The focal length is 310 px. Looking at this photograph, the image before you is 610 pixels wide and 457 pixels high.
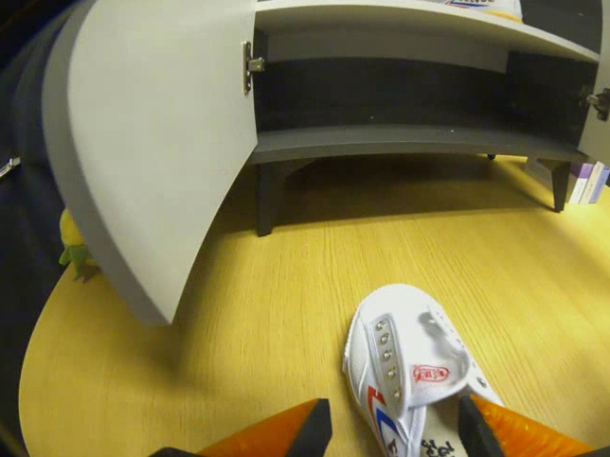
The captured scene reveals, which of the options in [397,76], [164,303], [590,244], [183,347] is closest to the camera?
[164,303]

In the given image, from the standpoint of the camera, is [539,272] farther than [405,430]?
Yes

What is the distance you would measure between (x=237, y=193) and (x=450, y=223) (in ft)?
1.112

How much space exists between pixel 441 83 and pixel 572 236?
39.3 centimetres

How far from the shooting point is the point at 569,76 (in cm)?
27.4

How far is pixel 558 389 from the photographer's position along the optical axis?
146 millimetres

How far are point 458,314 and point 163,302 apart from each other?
0.242 metres

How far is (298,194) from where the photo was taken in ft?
1.533

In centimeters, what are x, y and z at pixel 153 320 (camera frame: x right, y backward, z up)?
(-6.9, -11.5, -4.1)

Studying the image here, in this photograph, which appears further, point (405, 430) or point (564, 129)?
point (564, 129)

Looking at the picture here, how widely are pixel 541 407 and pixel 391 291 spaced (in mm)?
171

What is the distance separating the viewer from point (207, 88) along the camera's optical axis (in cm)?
17.0

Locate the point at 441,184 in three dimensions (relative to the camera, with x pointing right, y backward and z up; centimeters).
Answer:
(22.3, -46.3, 8.9)

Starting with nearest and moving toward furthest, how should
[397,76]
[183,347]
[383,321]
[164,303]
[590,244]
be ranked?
[164,303] < [383,321] < [183,347] < [590,244] < [397,76]

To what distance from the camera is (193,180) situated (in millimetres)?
161

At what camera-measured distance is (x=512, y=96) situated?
0.438 m

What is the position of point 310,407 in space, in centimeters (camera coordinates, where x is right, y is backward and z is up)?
(-0.3, -12.4, -9.7)

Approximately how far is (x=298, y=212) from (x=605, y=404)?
17.37 inches

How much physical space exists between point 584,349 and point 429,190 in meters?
0.345

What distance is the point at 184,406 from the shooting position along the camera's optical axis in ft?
0.640

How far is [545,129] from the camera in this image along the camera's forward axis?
1.203 feet

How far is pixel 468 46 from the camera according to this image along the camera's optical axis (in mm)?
428

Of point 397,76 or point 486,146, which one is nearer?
point 486,146
